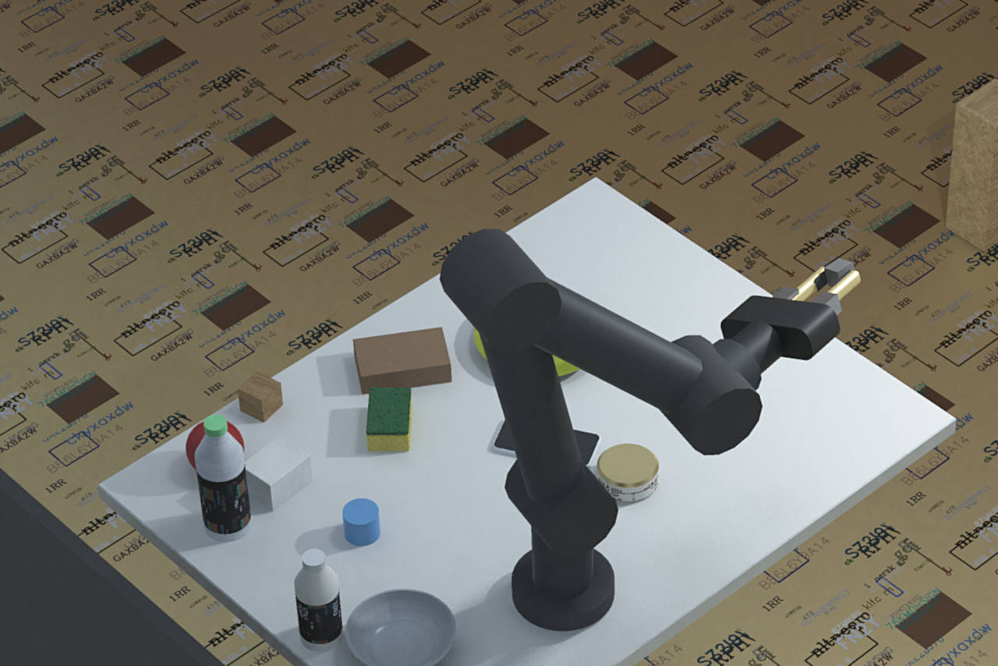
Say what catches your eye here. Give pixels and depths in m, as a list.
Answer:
- cube [260,396]: 4.438 m

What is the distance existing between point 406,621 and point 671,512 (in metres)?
0.404

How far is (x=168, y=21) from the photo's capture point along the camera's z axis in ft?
21.208

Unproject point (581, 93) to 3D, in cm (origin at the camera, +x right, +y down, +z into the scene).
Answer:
(16.2, -47.1, 625.5)

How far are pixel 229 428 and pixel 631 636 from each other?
638 mm

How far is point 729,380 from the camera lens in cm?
386.6

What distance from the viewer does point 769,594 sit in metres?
5.268

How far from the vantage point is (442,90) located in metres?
6.273

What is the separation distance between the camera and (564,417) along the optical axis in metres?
3.936

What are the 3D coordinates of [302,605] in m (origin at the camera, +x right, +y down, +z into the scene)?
(-0.253, 0.350, 4.094)

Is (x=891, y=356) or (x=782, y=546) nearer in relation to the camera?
(x=782, y=546)

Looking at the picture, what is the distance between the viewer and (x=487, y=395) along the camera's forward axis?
14.726ft

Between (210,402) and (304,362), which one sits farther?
(210,402)

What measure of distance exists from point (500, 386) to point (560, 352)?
0.347 feet

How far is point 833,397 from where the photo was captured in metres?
4.466

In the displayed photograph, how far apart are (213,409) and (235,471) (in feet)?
4.670

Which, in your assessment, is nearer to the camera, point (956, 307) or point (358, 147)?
point (956, 307)

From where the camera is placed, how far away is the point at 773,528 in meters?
4.284
